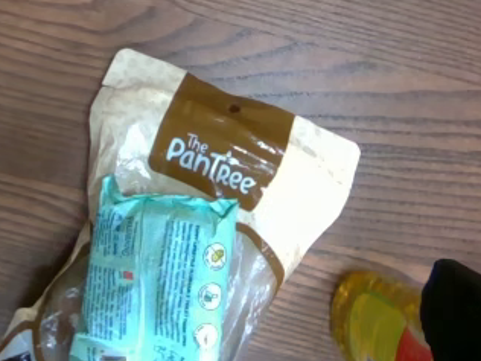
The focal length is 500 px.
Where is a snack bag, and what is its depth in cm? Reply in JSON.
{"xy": [186, 139], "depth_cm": 27.1}
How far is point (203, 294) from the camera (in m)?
0.238
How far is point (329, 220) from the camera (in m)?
0.280
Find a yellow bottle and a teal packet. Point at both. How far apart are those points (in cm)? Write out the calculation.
Yellow bottle: pixel (376, 326), depth ≈ 25.3 cm
Teal packet: pixel (149, 329), depth ≈ 24.5 cm
Gap in the image plane ≈ 11.6 cm
Depth gap = 25.3 - 24.5 = 0.8 cm
Straight-line distance = √(gap in the image plane² + depth gap²) = √(11.6² + 0.8²) = 11.6 cm
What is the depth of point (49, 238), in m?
0.298
